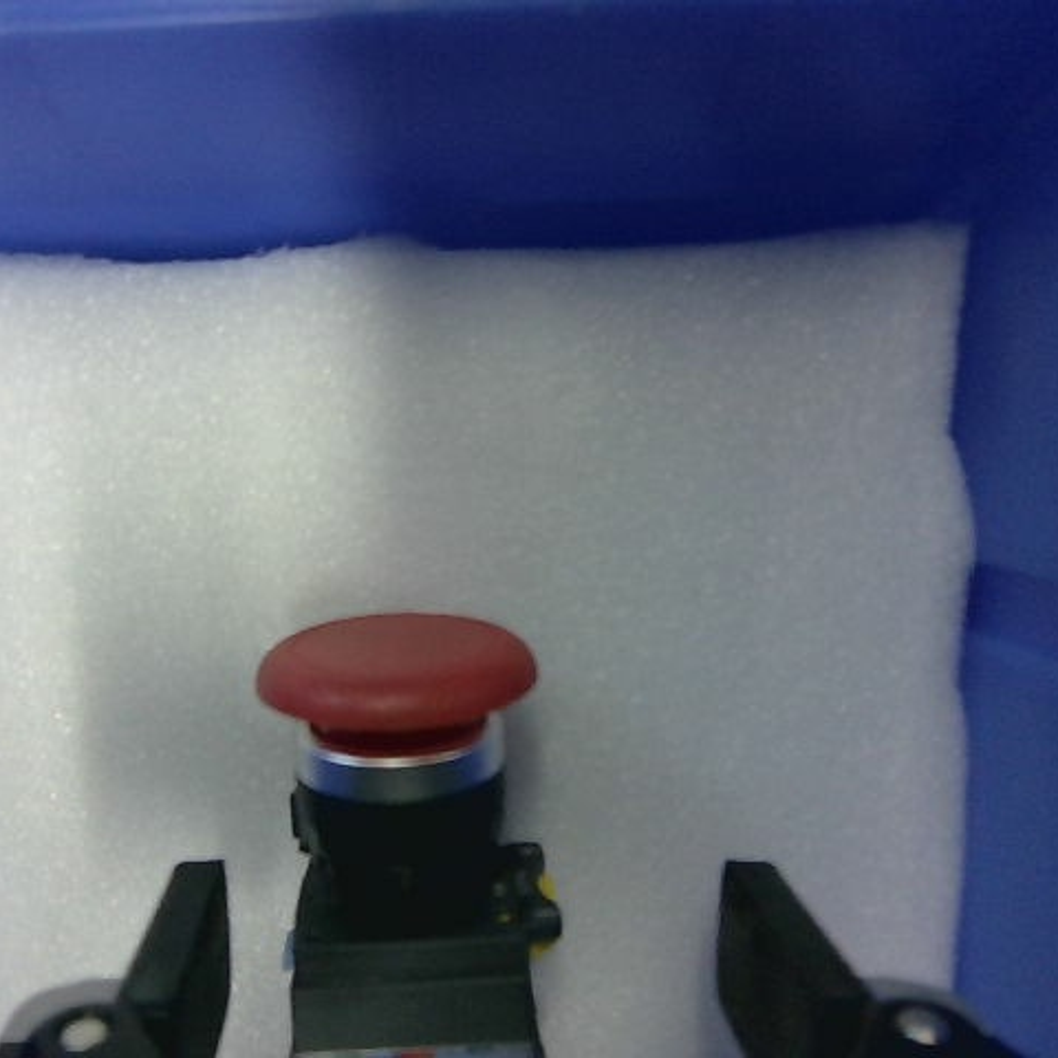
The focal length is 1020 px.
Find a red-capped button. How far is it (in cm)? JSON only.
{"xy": [384, 682], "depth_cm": 13.1}
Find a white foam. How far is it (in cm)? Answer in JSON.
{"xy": [673, 463], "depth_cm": 15.8}
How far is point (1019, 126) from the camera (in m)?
0.136
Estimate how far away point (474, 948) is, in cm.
13.6
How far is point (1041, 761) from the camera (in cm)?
14.3
